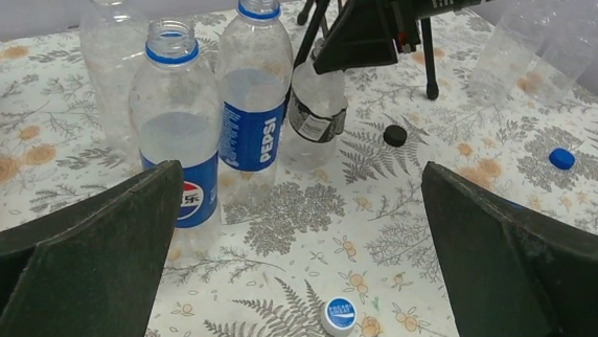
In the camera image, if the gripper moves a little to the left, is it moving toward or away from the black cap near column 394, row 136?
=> Away from
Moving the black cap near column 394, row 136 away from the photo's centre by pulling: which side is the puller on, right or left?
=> Right
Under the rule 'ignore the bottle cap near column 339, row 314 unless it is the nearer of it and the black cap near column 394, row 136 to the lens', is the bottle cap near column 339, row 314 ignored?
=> No
